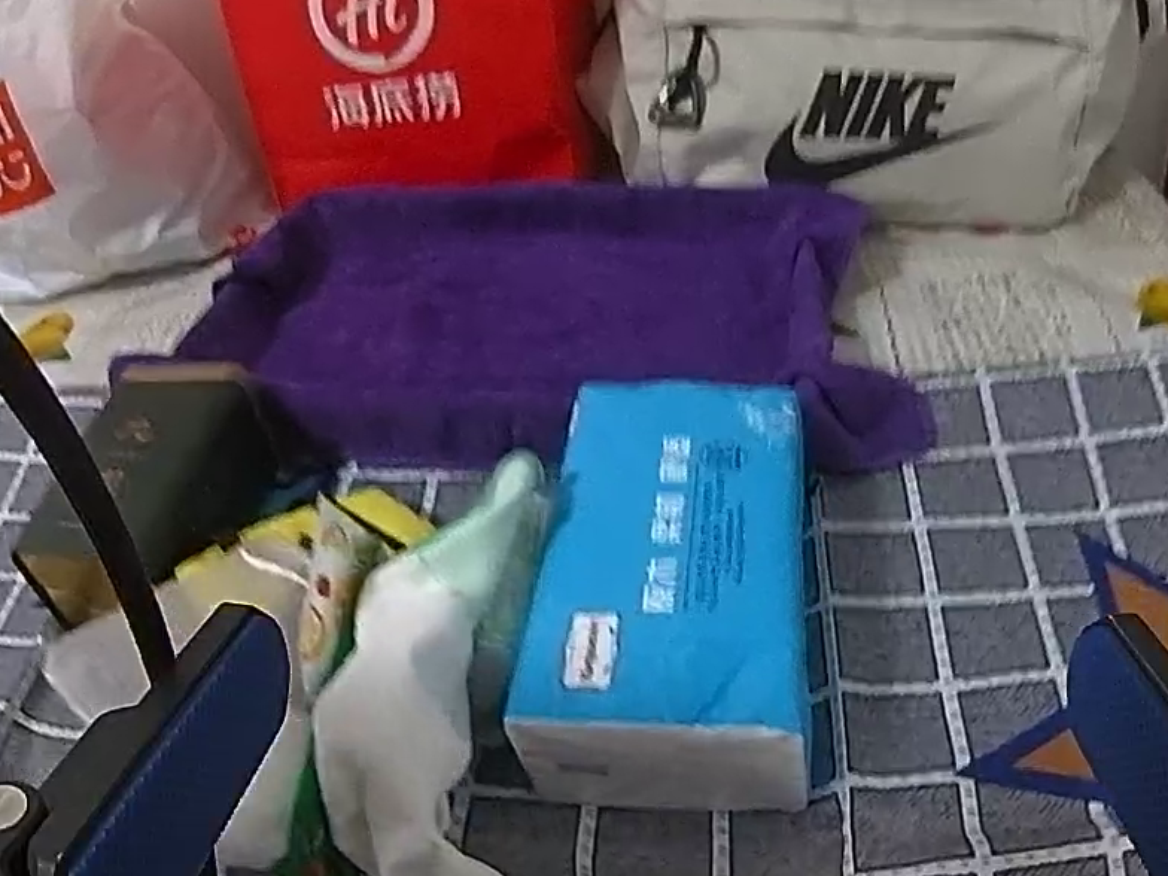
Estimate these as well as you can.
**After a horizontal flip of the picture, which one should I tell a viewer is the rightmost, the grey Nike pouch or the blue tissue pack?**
the blue tissue pack

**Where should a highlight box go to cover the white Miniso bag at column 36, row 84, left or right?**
left

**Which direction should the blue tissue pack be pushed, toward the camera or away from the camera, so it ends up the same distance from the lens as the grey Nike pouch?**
away from the camera

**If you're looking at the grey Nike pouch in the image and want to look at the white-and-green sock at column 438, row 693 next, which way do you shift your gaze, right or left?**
left

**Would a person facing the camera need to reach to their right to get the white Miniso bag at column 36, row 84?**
yes

